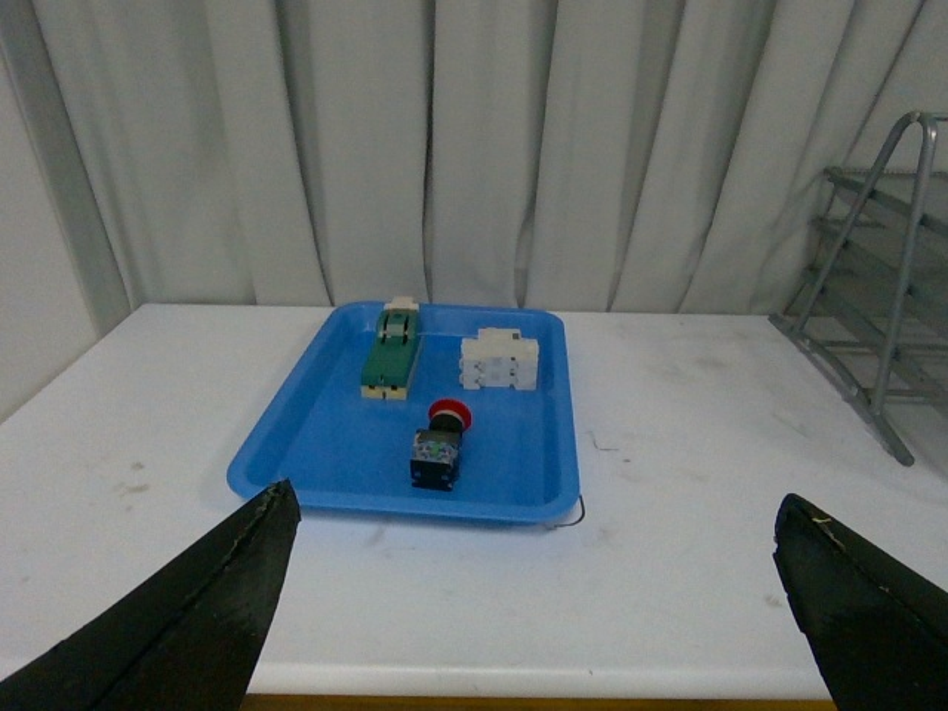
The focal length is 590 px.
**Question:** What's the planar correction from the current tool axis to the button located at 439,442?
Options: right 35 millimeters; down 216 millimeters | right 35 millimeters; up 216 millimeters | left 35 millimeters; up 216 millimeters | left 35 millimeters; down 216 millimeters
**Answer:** left 35 millimeters; down 216 millimeters

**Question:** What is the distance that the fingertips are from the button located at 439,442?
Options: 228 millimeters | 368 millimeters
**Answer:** 368 millimeters

